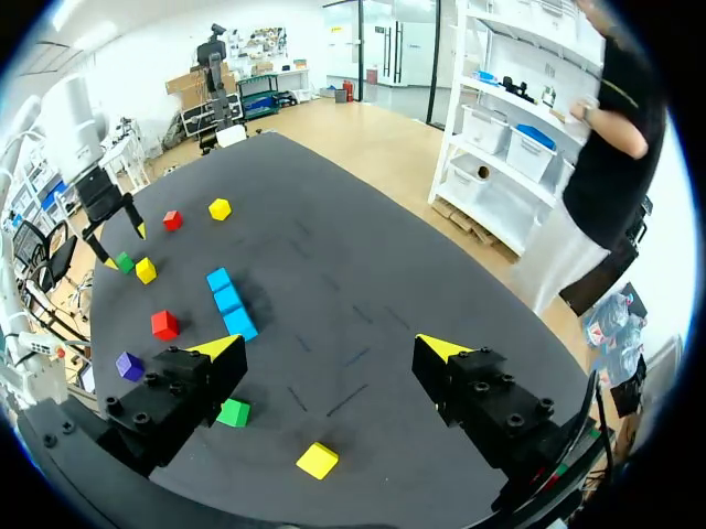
<question>Say which is nearer to the lens: the point at (439,356) or the point at (504,223).</question>
<answer>point at (439,356)</answer>
<question>Guess how far the point at (198,339) is from the lens. I need it in inches.</question>
<answer>10.5</answer>
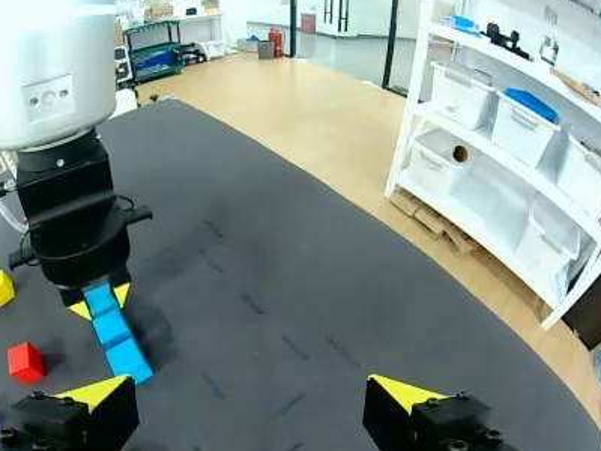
<question>Say which is nearer to the lens: the point at (347,39) or the point at (481,289).</question>
<answer>point at (481,289)</answer>
<question>Guess how far the point at (199,95) is from the lens. I need it in inches.</question>
<answer>108.5</answer>
